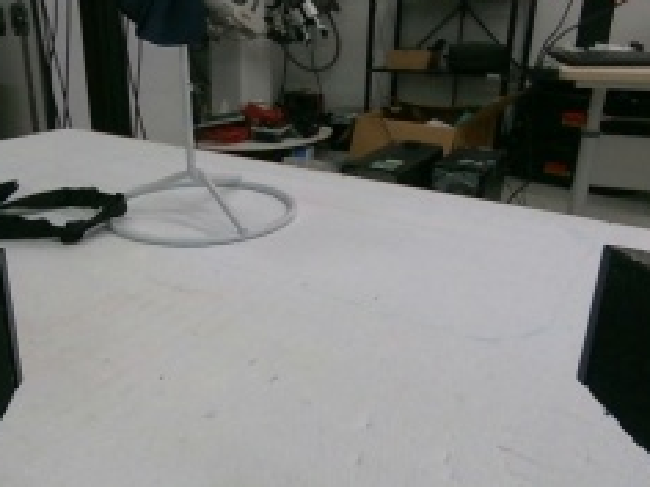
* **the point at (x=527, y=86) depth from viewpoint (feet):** 9.0
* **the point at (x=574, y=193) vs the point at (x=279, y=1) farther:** point at (x=279, y=1)
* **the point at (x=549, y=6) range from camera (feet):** 9.6
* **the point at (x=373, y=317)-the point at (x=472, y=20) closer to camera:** point at (x=373, y=317)
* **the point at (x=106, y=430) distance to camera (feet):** 0.7
